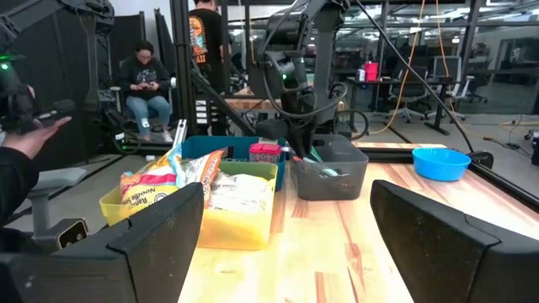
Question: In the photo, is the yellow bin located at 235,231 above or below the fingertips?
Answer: The yellow bin located at 235,231 appears below the fingertips in the photo.

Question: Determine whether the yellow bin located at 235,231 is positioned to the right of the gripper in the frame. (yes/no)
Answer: no

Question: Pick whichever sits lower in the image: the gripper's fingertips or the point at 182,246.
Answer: In the image, the point at 182,246 appears lower than the gripper's fingertips.

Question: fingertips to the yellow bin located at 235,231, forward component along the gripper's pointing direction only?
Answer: It's 0.214 meters.

